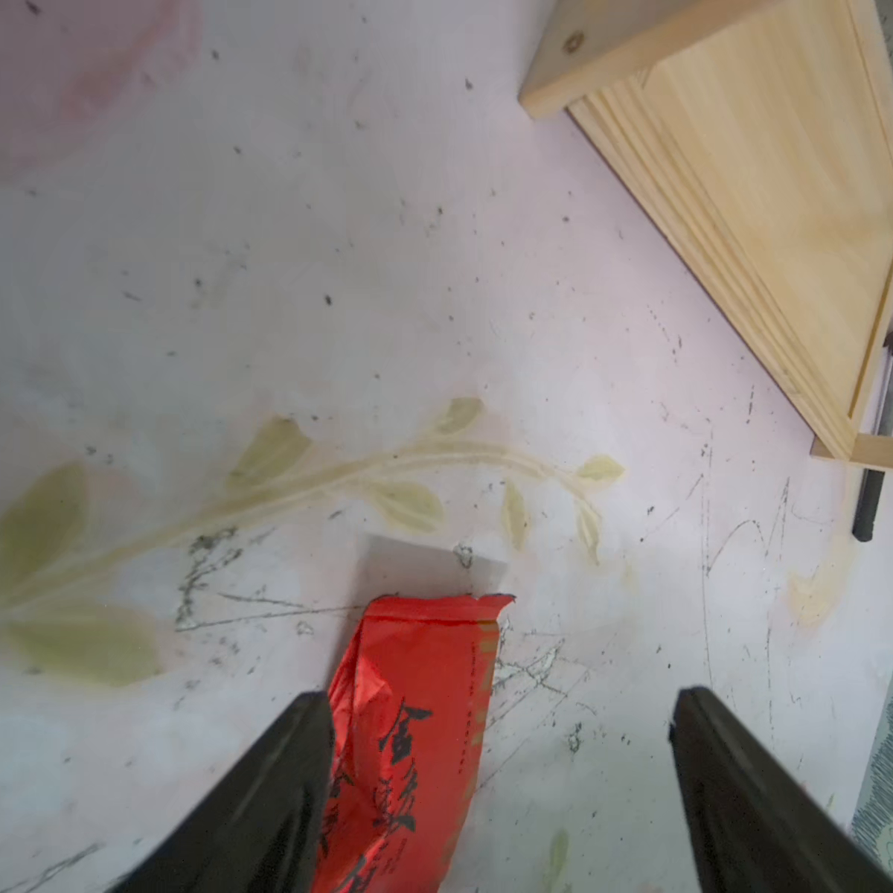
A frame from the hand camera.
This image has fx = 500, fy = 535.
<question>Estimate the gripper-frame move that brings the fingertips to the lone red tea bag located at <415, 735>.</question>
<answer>left by 2.5 cm, down by 4.6 cm, forward by 2.8 cm</answer>
